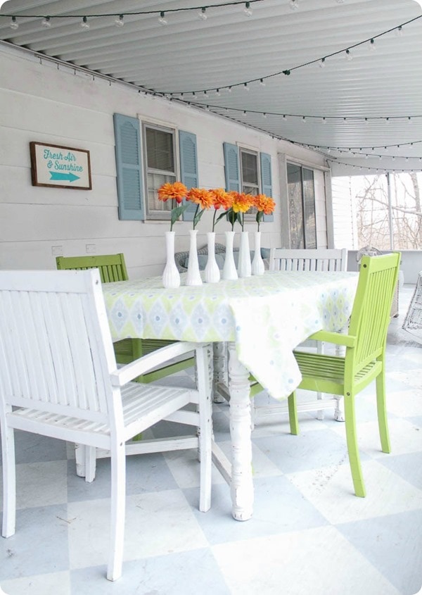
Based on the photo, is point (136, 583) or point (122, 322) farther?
point (122, 322)

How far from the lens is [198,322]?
5.77ft

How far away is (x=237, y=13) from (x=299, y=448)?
9.03 ft

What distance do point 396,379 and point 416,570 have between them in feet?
6.85

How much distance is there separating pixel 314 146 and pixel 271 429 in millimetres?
6962

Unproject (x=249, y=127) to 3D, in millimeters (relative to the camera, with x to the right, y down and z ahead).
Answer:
(530, -2353, 6812)

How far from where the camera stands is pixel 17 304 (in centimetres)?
162

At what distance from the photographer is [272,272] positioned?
2.88 metres

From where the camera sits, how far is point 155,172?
512 centimetres

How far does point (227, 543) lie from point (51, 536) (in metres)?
0.62

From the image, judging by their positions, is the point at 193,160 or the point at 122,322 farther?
the point at 193,160

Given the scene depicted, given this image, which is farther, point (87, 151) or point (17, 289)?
point (87, 151)

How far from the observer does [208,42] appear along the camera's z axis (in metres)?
3.71

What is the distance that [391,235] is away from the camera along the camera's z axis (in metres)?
10.0

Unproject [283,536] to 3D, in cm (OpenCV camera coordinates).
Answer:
(24, 81, 167)

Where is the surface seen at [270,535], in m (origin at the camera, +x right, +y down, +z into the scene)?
(0.20, 0.81, 1.68)

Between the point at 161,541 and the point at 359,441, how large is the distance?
3.83 feet

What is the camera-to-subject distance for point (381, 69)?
4.36 m

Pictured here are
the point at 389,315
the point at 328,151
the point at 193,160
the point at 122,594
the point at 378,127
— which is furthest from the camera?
the point at 328,151

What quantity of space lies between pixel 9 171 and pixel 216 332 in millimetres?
2708

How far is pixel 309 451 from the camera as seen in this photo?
2.34 metres

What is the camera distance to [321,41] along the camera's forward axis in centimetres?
371

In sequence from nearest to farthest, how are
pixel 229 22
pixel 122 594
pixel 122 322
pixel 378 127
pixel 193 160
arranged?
pixel 122 594
pixel 122 322
pixel 229 22
pixel 193 160
pixel 378 127
